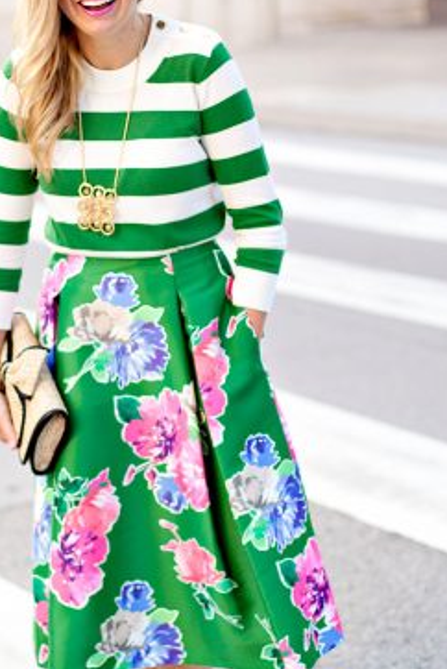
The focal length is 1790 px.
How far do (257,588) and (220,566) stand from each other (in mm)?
88

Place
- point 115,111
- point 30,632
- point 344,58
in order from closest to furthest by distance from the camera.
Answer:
point 115,111 → point 30,632 → point 344,58

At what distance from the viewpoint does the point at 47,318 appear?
3622mm

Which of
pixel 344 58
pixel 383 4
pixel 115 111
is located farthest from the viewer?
pixel 383 4

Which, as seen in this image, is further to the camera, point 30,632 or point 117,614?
point 30,632

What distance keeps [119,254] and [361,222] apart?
24.1ft

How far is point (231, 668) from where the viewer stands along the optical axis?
11.8 ft

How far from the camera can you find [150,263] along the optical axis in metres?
3.55

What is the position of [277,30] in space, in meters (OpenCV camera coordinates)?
(0.70, -3.90, 22.96)

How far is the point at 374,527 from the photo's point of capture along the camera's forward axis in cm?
554

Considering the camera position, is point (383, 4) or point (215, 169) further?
point (383, 4)

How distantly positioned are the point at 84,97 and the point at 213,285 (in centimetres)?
46

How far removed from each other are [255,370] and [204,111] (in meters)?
0.53

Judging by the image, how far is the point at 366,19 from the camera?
23.7 m

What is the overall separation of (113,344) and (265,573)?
1.78 ft

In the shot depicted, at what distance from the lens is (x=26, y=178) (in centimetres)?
364

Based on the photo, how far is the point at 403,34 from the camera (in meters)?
22.4

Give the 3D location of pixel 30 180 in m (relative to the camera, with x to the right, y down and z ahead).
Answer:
(-0.40, -0.32, 3.65)

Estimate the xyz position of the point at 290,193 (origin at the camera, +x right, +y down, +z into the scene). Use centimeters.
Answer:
(45, -94, 1191)

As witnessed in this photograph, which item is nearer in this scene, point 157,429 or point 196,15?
point 157,429

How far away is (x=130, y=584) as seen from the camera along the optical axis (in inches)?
142

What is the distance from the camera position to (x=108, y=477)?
3.57m

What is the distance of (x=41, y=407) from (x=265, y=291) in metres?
0.50
